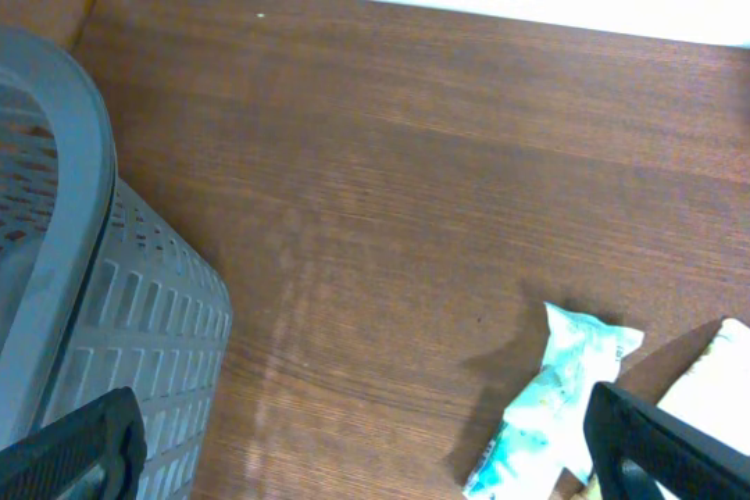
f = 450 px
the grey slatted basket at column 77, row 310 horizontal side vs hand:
left
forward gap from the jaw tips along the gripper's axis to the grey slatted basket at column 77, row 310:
6 cm
